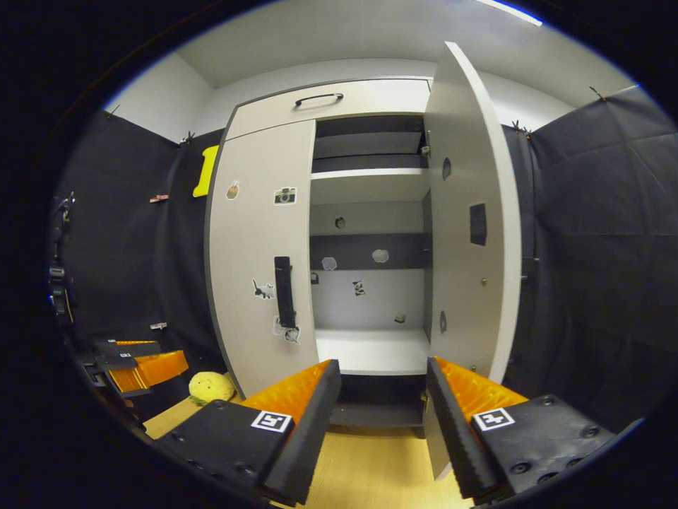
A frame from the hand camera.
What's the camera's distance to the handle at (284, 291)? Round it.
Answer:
Around 0.32 metres
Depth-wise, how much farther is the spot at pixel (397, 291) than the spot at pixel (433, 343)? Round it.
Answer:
Around 0.25 metres
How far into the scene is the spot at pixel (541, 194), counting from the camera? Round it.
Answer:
Around 0.57 metres
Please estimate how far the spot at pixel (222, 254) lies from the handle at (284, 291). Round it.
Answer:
Around 0.16 metres
